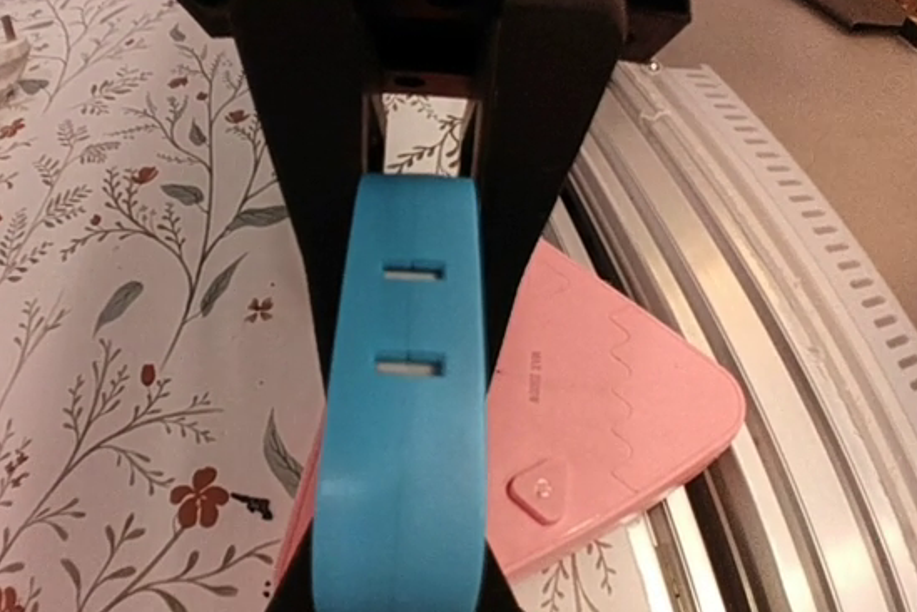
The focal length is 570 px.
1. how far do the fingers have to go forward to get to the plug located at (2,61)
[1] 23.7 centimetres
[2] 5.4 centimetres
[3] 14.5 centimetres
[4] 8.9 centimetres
1
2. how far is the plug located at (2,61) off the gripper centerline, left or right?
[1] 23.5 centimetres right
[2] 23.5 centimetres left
2
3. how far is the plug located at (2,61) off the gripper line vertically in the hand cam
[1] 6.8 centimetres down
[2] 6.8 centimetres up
2
